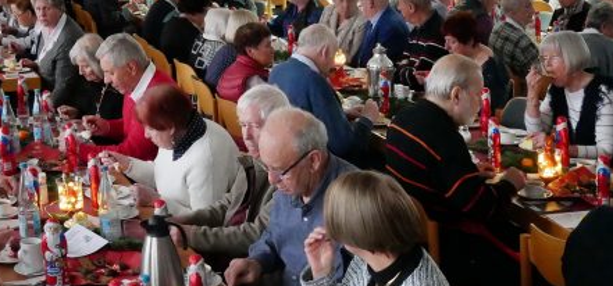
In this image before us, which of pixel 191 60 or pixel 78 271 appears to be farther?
pixel 191 60

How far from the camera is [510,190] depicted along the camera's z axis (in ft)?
15.5

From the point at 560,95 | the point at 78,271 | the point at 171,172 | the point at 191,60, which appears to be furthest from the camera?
the point at 191,60

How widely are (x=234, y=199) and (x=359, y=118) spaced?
178cm

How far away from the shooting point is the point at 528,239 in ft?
12.9

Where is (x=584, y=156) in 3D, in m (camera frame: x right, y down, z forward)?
(1.41, 0.07, 5.40)

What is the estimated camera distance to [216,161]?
181 inches

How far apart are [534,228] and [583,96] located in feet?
5.76

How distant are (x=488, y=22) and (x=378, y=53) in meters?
1.35

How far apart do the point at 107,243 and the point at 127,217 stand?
40 cm

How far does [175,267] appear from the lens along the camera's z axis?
3551 mm

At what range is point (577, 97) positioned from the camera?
5456 millimetres

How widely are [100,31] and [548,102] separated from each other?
641 centimetres

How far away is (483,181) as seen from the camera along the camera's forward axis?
4491 millimetres

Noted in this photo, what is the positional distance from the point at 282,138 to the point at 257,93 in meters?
0.81

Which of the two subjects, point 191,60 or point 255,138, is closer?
point 255,138

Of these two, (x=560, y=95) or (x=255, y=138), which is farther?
(x=560, y=95)

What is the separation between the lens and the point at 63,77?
24.5 ft

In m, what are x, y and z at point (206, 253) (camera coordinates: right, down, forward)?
(-0.42, 0.46, 4.38)

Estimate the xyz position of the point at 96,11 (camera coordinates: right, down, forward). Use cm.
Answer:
(-221, -139, 1102)

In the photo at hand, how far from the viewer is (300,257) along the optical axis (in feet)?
12.9

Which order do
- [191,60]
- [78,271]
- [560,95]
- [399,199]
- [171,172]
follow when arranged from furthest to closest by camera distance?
[191,60]
[560,95]
[171,172]
[78,271]
[399,199]

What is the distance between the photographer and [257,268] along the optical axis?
157 inches
